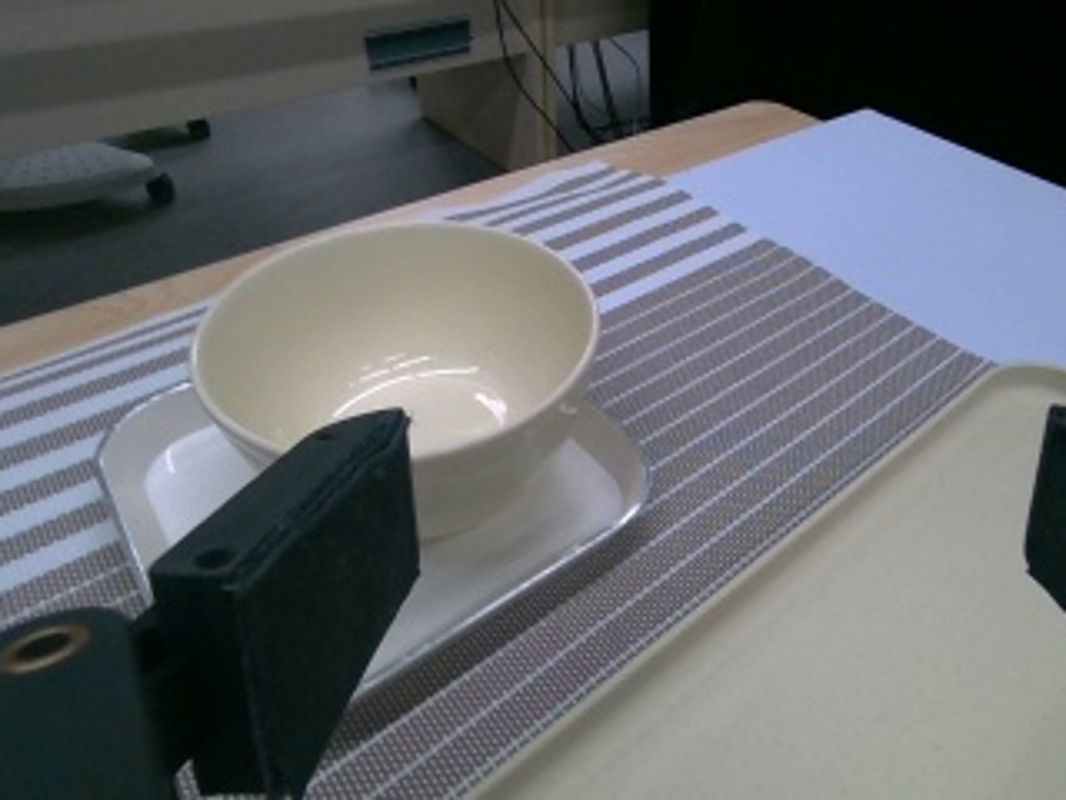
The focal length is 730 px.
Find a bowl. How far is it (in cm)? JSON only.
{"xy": [428, 318], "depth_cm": 27.4}
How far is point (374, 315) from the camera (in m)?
0.27
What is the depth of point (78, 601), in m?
0.22
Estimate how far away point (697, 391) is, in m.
0.31
